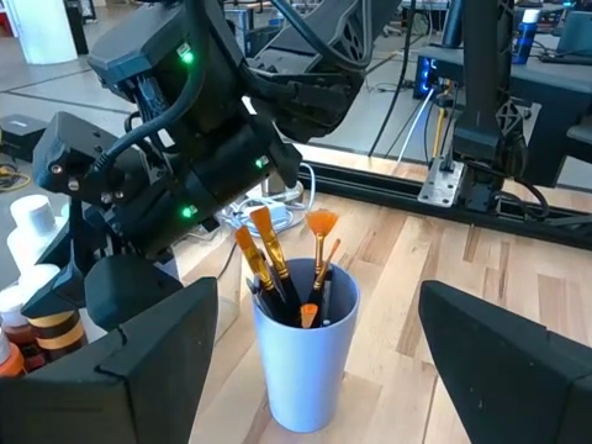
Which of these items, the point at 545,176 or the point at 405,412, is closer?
the point at 405,412

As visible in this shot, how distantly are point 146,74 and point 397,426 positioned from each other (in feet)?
1.055

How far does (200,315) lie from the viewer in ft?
0.295

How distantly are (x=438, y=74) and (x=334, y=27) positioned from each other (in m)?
0.889

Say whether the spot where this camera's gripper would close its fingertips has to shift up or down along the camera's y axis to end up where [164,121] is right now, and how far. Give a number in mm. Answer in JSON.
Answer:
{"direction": "up", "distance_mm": 74}

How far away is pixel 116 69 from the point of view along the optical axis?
0.657ft

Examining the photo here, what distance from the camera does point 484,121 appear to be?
507 millimetres

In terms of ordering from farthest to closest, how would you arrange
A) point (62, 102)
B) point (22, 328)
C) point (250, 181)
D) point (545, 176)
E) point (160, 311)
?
1. point (62, 102)
2. point (545, 176)
3. point (22, 328)
4. point (250, 181)
5. point (160, 311)

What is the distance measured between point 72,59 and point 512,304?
622.4 centimetres

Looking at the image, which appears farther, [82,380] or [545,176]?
[545,176]

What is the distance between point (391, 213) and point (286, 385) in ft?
1.266

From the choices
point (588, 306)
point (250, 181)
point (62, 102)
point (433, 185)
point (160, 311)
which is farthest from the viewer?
point (62, 102)

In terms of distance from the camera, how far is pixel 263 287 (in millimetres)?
289

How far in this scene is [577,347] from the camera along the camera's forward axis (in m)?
0.069

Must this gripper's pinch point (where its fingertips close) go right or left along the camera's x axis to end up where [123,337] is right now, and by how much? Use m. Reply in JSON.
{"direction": "left", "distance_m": 0.038}

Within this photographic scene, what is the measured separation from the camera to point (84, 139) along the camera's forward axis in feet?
0.742

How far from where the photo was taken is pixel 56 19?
4.882 meters

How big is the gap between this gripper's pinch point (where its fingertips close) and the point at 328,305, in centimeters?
19.9

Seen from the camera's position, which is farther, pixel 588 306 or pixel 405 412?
pixel 588 306

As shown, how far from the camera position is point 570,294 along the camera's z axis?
46.9cm

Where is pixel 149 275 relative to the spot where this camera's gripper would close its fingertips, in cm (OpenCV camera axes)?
(-9.3, 1.2, 12.3)

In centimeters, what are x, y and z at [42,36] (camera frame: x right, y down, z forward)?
(-320.5, -234.4, 490.6)

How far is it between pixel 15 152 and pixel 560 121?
3438mm

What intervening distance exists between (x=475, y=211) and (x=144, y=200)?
496 millimetres

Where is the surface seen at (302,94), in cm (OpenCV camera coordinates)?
(0.4, -7.9, 24.9)

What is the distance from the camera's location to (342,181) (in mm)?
676

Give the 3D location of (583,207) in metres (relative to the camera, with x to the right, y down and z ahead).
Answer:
(0.439, -0.022, 0.619)
